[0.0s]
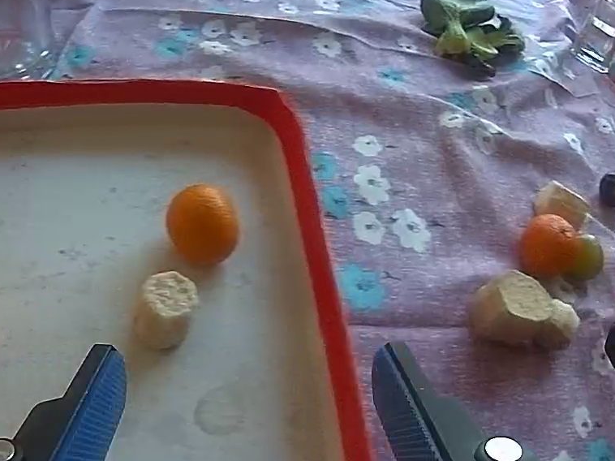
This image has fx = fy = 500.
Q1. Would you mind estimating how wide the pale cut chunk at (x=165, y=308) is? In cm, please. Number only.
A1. 2.2

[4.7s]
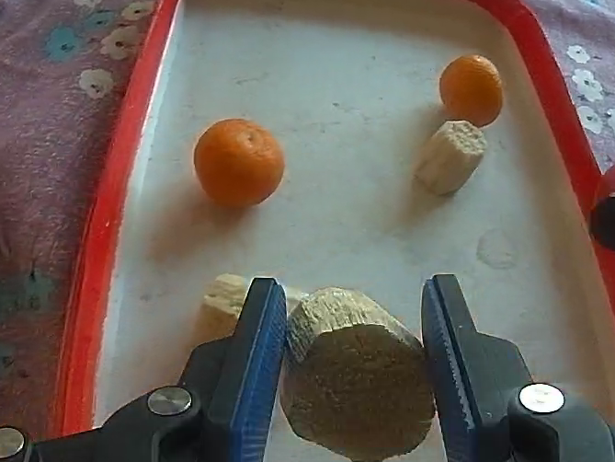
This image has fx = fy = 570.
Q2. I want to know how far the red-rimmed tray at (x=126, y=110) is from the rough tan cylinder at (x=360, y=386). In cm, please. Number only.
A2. 15.2

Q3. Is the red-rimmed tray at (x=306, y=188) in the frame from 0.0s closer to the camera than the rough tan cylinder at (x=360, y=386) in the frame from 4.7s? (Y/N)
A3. N

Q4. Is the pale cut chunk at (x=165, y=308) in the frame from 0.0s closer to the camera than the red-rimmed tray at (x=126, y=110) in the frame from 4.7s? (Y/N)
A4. Y

